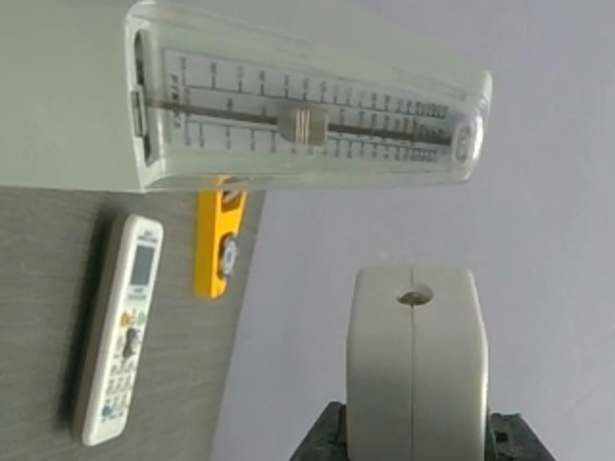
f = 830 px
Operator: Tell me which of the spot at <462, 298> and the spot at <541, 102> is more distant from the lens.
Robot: the spot at <541, 102>
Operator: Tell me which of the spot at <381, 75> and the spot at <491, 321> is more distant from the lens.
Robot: the spot at <491, 321>
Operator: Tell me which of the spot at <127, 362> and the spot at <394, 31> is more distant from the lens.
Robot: the spot at <127, 362>
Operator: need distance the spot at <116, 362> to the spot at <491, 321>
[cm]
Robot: Somewhere around 46.5 cm.
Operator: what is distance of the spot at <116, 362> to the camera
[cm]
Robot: Approximately 49.0 cm.
